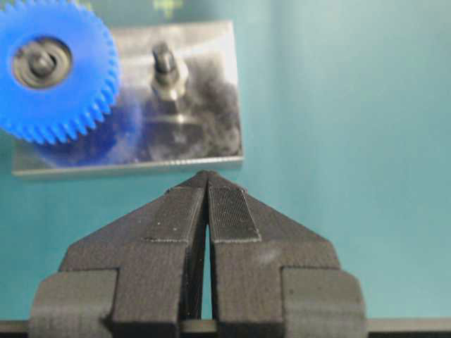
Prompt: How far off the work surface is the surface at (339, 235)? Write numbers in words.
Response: Zero centimetres.

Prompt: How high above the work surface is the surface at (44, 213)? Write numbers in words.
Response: Zero centimetres.

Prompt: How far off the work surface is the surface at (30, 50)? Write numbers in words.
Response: Eight centimetres.

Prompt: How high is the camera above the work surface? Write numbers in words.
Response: Thirty-one centimetres.

